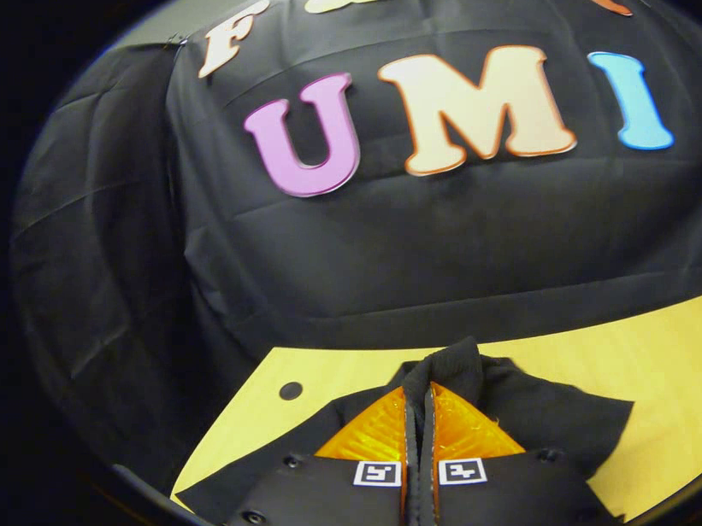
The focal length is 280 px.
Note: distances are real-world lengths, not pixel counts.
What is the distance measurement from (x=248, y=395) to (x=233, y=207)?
54.0 cm

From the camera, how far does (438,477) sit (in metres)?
0.053

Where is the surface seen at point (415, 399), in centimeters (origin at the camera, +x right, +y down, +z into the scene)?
(2.7, 7.0, 11.2)

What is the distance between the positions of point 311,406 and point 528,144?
67.7 cm

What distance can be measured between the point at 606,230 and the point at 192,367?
48.25 inches

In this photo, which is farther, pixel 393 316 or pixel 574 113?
pixel 393 316

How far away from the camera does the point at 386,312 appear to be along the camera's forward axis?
0.701m

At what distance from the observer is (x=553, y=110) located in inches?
14.93

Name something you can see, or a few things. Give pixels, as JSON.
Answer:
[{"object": "booth", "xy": [128, 248]}]

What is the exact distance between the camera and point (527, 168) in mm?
456

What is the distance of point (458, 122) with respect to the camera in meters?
0.467

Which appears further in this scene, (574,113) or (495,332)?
(495,332)

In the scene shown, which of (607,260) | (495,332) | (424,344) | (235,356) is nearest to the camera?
(607,260)

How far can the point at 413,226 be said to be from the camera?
59.2cm

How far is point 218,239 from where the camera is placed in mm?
780

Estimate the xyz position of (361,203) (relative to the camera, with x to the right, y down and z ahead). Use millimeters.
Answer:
(19, -148, 608)

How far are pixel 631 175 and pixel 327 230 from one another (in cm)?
72.8

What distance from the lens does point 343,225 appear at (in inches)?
25.31
